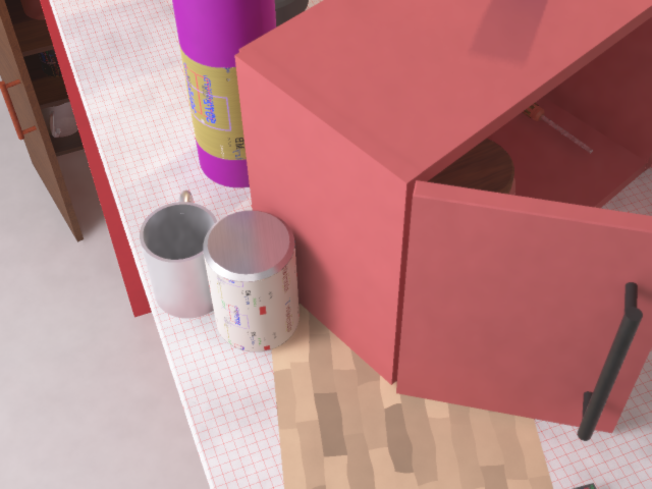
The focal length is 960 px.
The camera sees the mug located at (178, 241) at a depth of 87 centimeters.
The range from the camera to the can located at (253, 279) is 75 centimeters.
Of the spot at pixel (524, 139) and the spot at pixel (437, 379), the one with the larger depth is the spot at pixel (524, 139).
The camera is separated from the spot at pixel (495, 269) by 65 centimeters.
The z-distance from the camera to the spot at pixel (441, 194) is 61 centimeters.
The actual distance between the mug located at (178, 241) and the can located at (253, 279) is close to 15 centimeters.
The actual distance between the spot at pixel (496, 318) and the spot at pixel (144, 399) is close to 116 centimeters.
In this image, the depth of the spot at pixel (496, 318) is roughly 69 centimeters.
